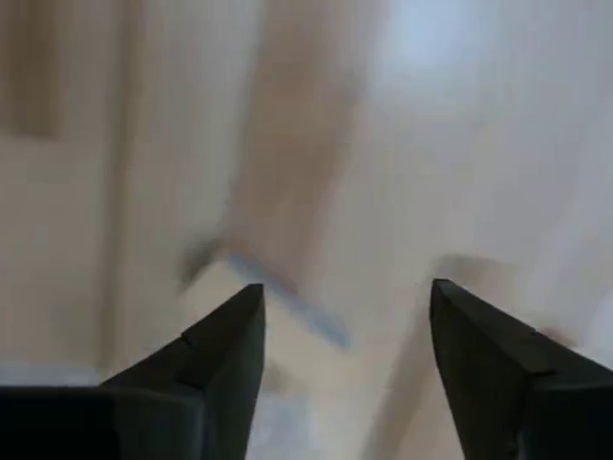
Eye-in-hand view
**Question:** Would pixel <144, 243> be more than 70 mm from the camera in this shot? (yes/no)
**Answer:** Yes.

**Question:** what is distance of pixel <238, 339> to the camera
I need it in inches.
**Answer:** About 3.0 in.

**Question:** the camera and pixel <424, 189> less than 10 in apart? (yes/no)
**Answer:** Yes.

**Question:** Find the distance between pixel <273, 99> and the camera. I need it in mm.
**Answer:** About 143 mm.

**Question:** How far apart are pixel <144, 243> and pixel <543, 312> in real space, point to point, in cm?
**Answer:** About 17.7 cm.

